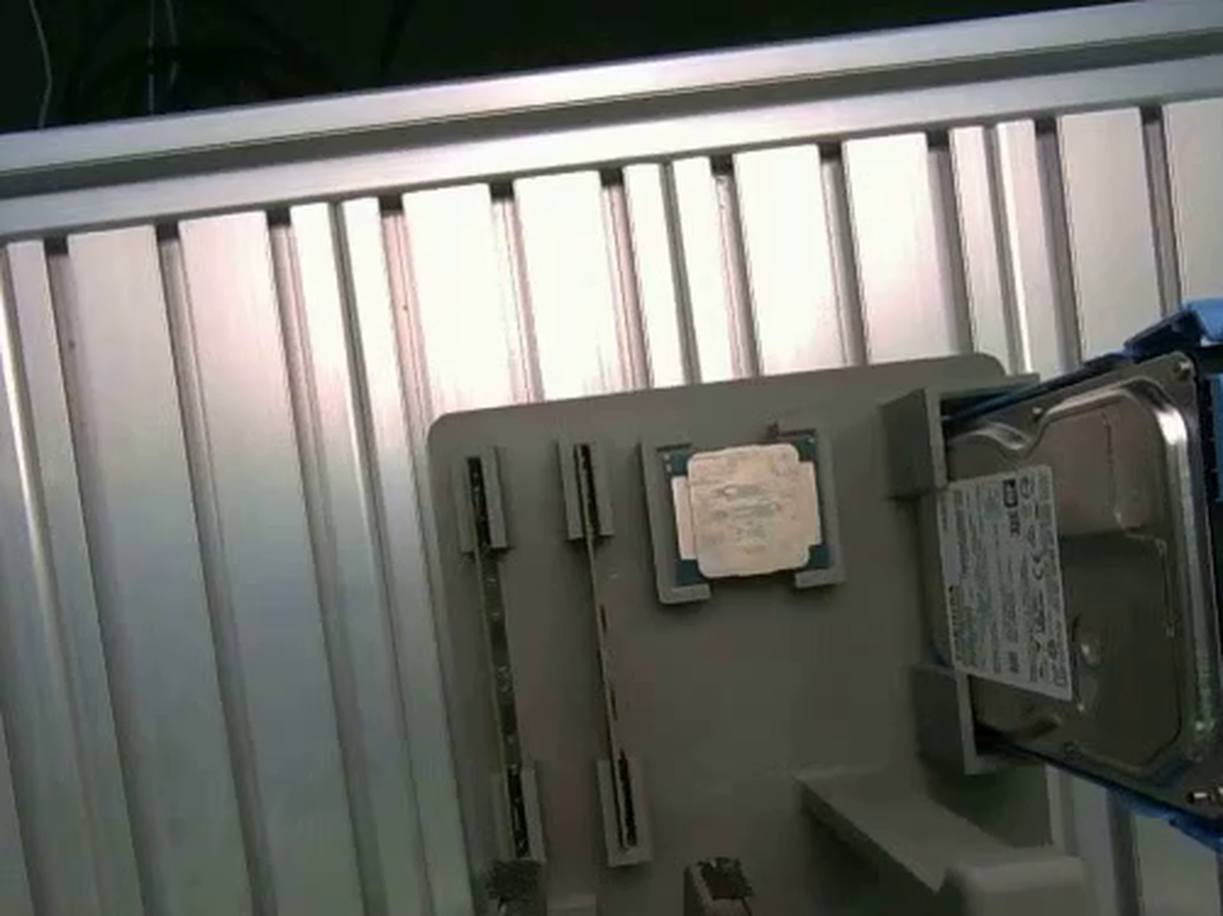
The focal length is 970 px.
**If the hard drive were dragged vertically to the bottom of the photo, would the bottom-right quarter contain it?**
yes

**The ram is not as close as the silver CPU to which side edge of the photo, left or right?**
right

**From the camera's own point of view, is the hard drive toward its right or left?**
right

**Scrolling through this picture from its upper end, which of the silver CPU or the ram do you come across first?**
the silver CPU

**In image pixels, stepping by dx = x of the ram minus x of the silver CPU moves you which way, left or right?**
left

